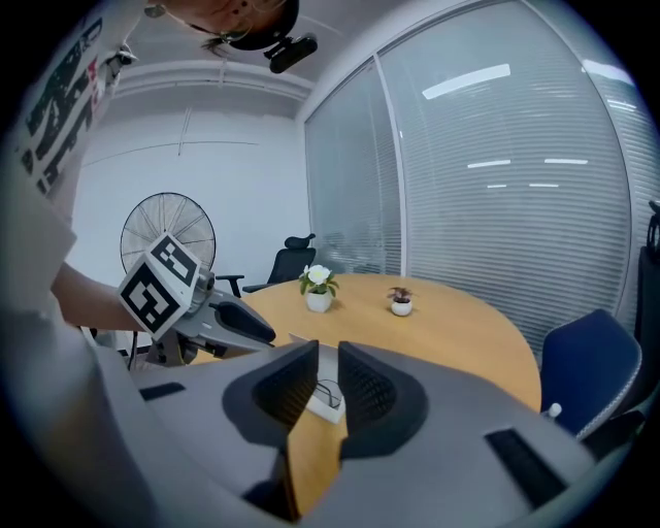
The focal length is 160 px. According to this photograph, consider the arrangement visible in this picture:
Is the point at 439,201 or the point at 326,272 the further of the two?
the point at 439,201

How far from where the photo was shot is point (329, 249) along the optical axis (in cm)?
146.5

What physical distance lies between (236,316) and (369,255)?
0.975m

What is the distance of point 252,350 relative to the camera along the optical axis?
158 millimetres

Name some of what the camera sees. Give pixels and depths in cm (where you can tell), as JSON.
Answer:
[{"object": "standing fan", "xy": [165, 215]}, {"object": "case", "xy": [325, 405], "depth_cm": 17.1}]

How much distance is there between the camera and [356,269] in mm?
1213

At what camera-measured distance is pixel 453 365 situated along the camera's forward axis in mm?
221

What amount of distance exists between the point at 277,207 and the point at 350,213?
86.4cm

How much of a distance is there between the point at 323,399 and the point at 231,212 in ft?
5.576

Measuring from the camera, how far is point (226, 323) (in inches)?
7.57

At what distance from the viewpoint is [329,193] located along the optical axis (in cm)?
131.8

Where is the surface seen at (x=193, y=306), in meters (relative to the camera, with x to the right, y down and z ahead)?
(-0.153, 0.047, 0.134)

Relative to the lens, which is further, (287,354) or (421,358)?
(421,358)

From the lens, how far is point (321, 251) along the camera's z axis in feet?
5.230

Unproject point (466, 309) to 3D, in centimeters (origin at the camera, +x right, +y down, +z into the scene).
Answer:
(44.3, 15.2, 40.6)

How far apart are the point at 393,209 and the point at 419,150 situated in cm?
36.3

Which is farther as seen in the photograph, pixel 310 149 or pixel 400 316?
pixel 310 149

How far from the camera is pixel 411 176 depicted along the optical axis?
0.716 metres
